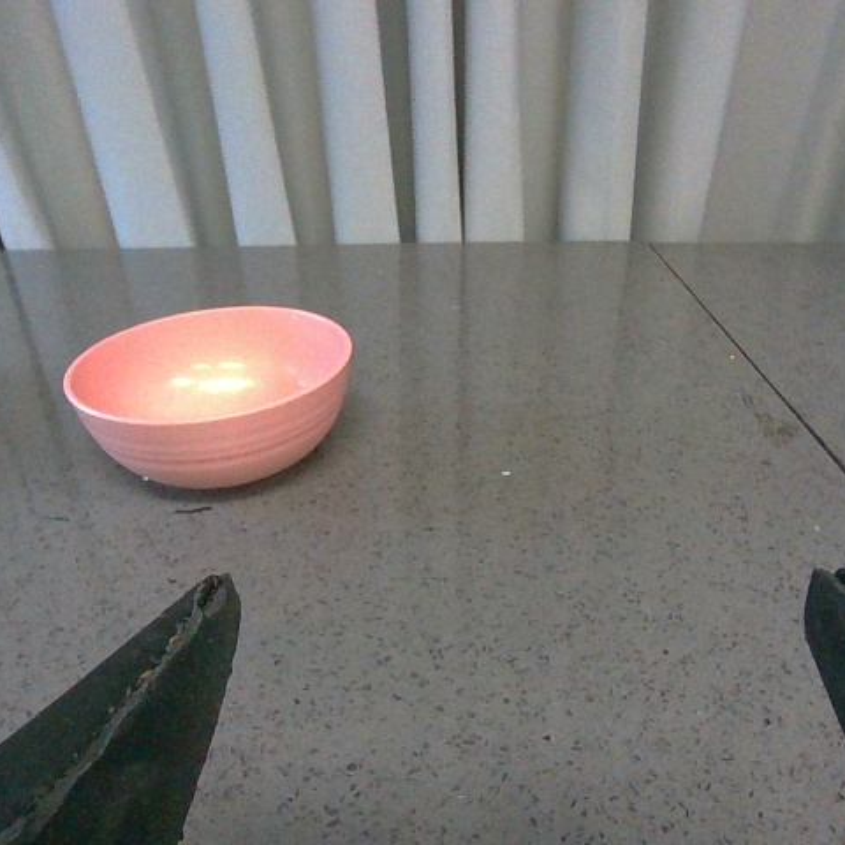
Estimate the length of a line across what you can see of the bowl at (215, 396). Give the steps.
Actual size ≈ 11.5 cm
Edge pixels: (77, 413), (345, 384)
Apparent size = √((345 − 77)² + (413 − 384)²) = 270 px
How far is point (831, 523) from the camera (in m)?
0.313
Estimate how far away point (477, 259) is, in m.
0.662
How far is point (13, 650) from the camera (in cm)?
25.5
